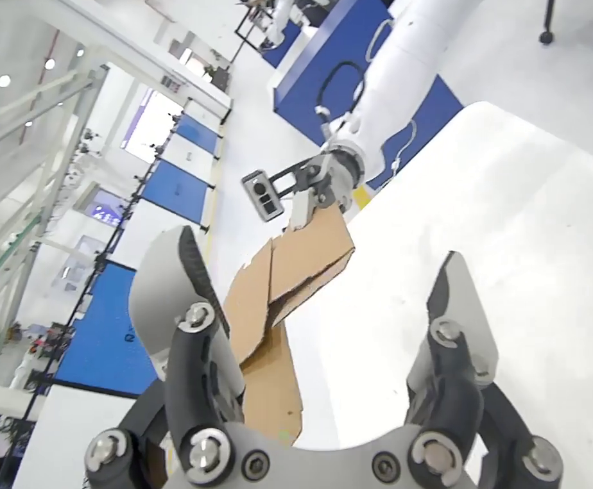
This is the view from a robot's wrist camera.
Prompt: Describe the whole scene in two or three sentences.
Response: A gripper's two fingers reach into view over a white surface, with a piece of folded brown material between them and a white robot arm beyond. The view is tilted, and behind it is a bright indoor space with a row of blue and white panels and lights overhead.

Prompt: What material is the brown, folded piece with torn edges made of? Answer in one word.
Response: Cardboard

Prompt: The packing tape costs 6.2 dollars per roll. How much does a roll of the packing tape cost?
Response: 6.2 dollars

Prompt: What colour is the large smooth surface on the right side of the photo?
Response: The surface is white.

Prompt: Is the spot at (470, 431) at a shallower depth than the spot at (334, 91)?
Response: yep

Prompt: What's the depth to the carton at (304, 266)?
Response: 0.25 meters

